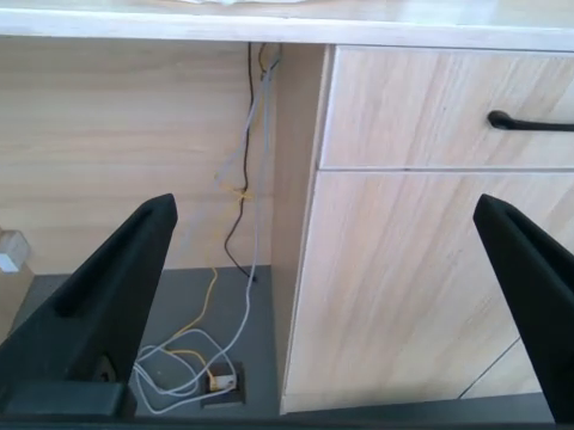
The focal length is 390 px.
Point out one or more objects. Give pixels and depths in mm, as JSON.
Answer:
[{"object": "cabinet doors", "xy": [397, 275], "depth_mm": 565}]

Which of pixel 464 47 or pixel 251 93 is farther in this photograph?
pixel 251 93

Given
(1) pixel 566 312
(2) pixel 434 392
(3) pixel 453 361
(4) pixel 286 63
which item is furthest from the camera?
(2) pixel 434 392

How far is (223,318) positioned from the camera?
1.121m

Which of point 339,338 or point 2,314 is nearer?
point 339,338

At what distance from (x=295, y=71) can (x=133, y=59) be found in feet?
1.357

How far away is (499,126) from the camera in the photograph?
0.369 meters

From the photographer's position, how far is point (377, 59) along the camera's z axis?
1.071 ft

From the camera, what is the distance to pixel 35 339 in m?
0.075

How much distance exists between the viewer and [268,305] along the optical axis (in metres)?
1.152

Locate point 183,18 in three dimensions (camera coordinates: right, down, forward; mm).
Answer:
(-78, -148, 299)

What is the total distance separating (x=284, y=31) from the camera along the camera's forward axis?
0.311 m

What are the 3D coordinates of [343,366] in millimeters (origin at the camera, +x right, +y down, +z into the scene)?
(109, 293, 740)

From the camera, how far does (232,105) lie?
838mm

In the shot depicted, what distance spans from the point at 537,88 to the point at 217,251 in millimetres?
973

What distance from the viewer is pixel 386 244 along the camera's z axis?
517 millimetres

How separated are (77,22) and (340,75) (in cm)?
20.6

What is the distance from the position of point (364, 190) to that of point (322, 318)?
261 mm
